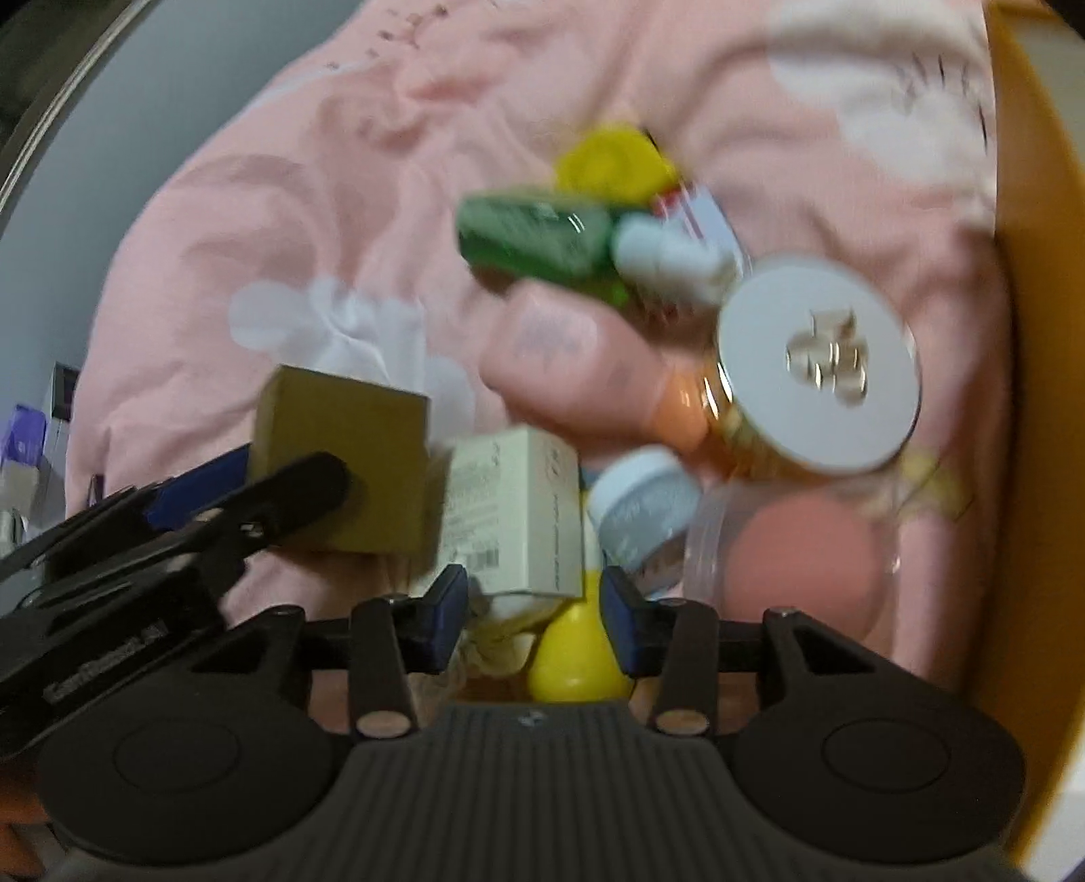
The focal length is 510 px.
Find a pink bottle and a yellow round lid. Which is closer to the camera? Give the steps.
Pink bottle: pixel (563, 359), depth: about 16.4 cm
Yellow round lid: pixel (616, 163), depth: about 19.4 cm
Comparison: 16.4 < 19.4
Closer to the camera: pink bottle
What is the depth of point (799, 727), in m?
0.051
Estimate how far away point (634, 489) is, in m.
0.161
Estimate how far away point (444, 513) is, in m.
0.176
